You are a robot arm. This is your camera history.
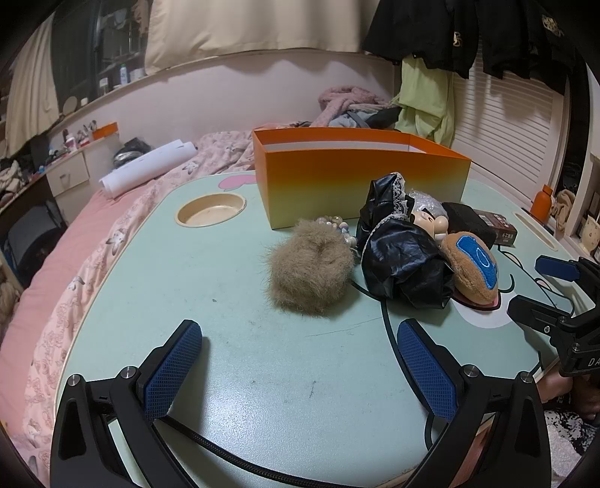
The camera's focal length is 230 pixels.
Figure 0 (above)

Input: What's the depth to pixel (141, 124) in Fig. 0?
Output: It's roughly 102.1 cm from the lens.
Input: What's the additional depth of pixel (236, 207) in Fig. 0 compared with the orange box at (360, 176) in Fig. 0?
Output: Just about 6.7 cm.
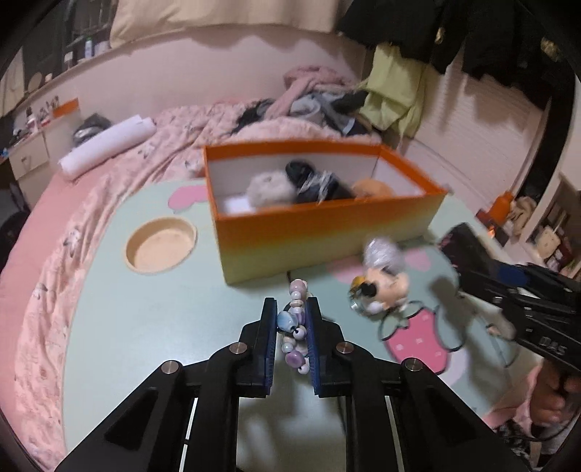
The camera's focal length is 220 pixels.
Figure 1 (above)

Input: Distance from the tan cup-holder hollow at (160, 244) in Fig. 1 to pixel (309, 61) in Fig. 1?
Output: I get 138.6 cm.
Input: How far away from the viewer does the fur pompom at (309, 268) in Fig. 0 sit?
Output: 11.5 cm or so.
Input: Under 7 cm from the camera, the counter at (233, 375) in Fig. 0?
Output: no
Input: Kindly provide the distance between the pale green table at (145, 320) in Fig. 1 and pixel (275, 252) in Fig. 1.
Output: Looks like 11.3 cm.
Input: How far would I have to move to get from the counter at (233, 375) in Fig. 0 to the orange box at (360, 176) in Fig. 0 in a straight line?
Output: Roughly 17.0 cm in a straight line.
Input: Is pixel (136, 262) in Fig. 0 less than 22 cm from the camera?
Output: yes
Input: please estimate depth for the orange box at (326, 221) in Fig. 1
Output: 15.4 cm, roughly.
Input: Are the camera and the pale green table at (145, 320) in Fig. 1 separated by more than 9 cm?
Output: yes
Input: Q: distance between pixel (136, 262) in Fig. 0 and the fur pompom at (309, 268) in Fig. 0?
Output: It comes to 15.1 cm.
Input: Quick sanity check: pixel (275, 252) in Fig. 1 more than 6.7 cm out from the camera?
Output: yes
